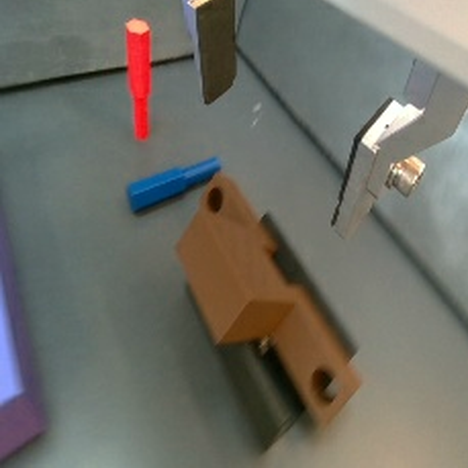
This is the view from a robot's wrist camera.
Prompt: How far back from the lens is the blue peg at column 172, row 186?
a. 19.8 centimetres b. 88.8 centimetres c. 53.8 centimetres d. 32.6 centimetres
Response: d

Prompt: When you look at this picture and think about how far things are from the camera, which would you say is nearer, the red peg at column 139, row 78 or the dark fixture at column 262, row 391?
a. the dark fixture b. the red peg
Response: a

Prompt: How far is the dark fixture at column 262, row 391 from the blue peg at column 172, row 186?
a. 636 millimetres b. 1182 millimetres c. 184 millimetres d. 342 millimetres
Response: c

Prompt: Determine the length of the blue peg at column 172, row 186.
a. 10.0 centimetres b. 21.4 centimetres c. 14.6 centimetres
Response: a

